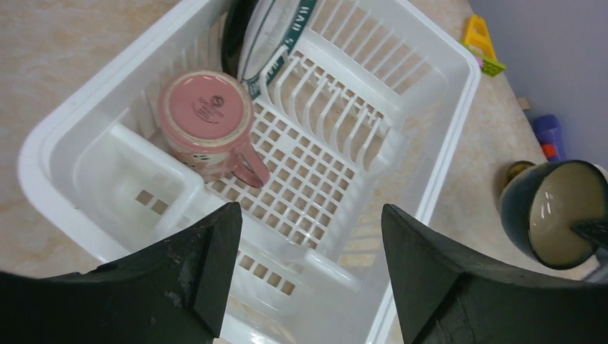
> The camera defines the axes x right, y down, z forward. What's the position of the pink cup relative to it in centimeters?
(-9.5, -6.0, 28.5)
